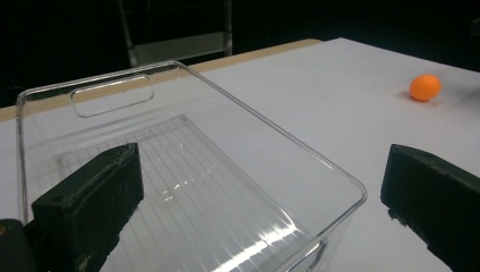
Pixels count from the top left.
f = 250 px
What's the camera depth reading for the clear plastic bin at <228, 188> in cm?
24.1 centimetres.

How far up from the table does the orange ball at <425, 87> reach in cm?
3.9 centimetres.

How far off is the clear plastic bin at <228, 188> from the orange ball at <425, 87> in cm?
34.9 centimetres.

